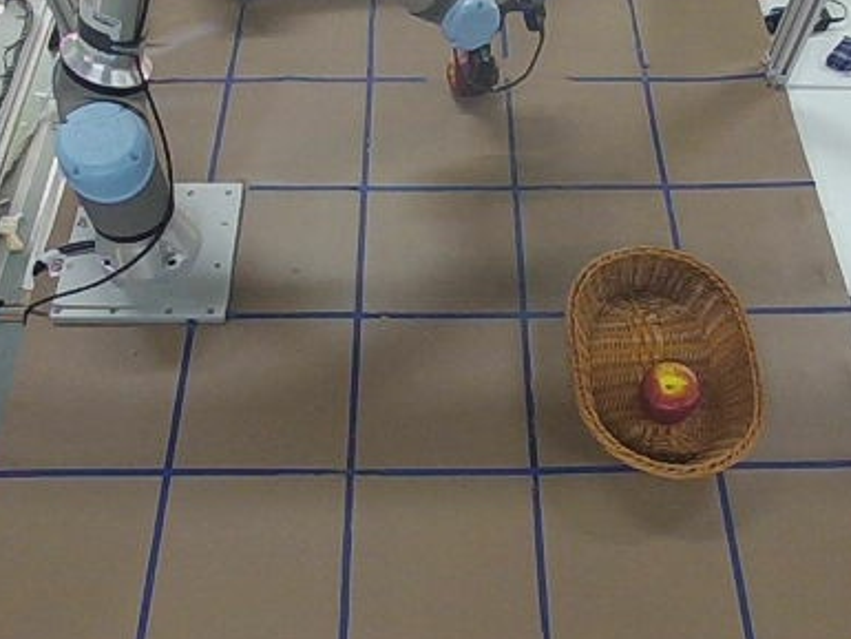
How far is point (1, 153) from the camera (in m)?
2.24
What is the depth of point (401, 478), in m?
1.06
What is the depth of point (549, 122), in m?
1.37
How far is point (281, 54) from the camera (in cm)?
145.4
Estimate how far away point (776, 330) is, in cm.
116.1
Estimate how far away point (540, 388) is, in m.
1.12
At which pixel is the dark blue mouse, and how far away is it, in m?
(849, 54), 1.520 m
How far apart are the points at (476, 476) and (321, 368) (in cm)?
26.6
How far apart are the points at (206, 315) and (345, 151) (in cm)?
36.8
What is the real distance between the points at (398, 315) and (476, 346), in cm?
12.3
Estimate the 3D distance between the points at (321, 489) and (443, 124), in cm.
66.1
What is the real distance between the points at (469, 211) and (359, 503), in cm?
49.4
